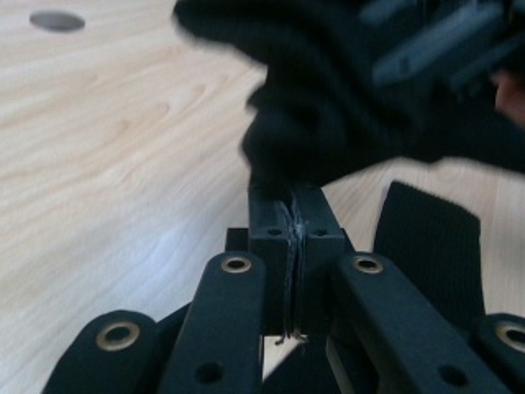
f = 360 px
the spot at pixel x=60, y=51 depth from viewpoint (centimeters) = 31.1
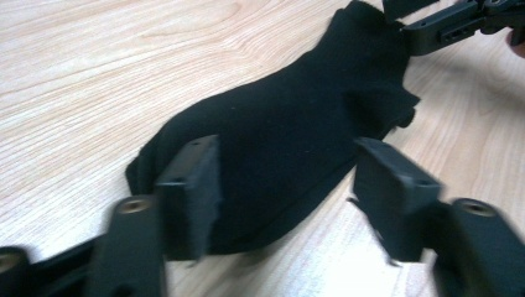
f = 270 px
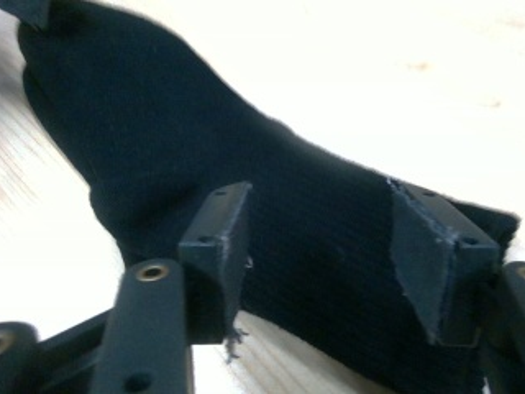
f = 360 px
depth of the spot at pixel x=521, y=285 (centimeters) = 6.0
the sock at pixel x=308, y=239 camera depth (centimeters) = 12.6
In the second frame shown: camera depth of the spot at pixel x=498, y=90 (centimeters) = 26.2
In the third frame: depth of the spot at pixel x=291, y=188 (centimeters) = 14.6
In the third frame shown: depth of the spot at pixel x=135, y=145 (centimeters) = 17.2
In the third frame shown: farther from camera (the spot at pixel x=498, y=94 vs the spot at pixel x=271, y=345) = spot at pixel x=498, y=94
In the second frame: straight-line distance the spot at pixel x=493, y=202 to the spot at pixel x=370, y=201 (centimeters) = 14.7
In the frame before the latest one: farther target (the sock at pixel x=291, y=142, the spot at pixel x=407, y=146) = spot at pixel x=407, y=146
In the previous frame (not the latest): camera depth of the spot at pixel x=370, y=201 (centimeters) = 8.8
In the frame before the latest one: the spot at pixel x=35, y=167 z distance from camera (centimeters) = 12.4
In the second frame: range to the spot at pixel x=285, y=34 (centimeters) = 23.5
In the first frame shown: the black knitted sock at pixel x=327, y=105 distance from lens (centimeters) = 9.8
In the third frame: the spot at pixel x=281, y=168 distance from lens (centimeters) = 15.7
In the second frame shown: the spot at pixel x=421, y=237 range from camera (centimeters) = 7.3
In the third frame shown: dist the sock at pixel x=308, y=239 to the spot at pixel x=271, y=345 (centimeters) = 4.0
